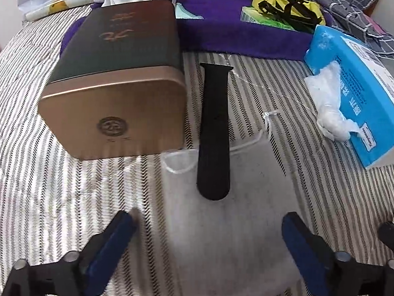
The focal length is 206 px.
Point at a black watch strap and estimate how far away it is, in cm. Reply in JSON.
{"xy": [214, 125], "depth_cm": 15.3}
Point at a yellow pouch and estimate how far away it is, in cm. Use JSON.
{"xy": [282, 3], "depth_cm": 20.7}
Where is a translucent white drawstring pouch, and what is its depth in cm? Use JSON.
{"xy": [231, 247], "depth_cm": 11.5}
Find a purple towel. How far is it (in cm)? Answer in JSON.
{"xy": [238, 36], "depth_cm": 18.2}
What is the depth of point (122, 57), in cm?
8.8
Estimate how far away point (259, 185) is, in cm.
13.6
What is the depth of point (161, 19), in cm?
11.3
